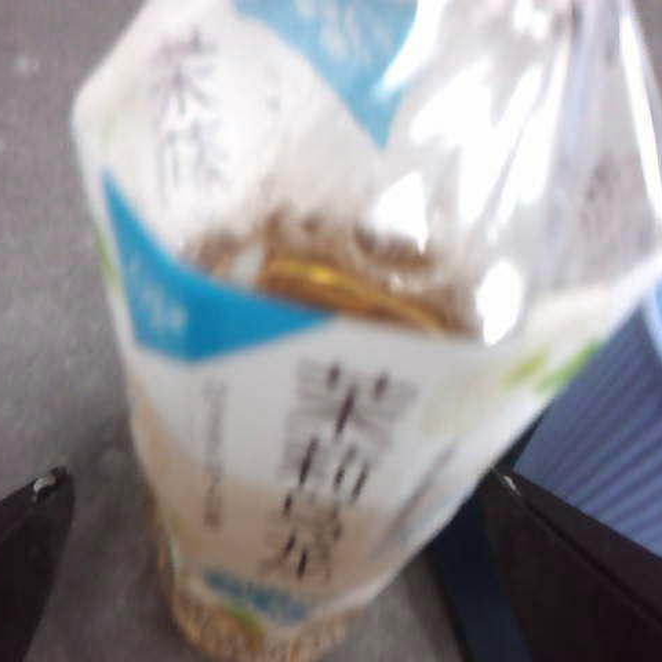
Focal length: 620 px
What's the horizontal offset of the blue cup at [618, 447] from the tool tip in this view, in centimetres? right by 8.0 cm
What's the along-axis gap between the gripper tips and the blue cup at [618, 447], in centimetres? 2.6 cm
